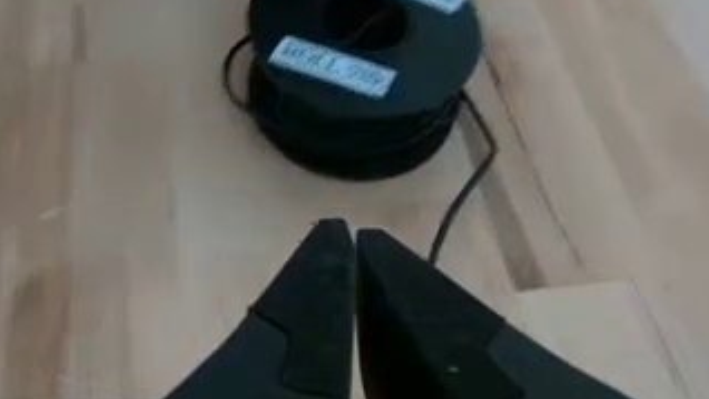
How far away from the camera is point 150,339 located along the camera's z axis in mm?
185

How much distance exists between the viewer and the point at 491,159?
22.5 centimetres

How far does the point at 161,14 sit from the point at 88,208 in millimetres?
79

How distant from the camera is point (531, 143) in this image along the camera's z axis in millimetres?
231

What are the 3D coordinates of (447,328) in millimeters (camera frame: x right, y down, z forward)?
(9, 13, 75)

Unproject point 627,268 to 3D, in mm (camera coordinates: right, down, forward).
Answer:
(76, 19, 212)

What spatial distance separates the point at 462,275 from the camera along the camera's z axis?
20.5 centimetres

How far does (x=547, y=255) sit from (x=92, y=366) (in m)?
0.13

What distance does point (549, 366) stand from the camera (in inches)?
2.70

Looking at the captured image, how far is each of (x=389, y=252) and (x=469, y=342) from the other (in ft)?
0.08

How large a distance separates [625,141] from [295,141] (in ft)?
0.34

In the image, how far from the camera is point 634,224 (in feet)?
0.72

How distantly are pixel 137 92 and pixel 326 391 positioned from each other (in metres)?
0.18

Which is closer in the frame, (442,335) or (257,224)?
(442,335)

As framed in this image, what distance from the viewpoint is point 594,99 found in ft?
0.80

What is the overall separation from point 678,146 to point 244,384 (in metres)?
0.21

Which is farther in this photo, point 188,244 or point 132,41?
point 132,41

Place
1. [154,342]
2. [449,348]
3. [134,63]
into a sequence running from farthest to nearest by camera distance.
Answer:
[134,63] → [154,342] → [449,348]

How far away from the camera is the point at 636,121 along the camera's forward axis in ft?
0.79

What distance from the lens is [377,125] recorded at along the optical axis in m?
0.19

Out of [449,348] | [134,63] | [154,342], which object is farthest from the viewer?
[134,63]

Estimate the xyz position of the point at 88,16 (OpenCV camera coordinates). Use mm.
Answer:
(-93, -63, 238)

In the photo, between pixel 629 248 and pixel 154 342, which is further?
pixel 629 248
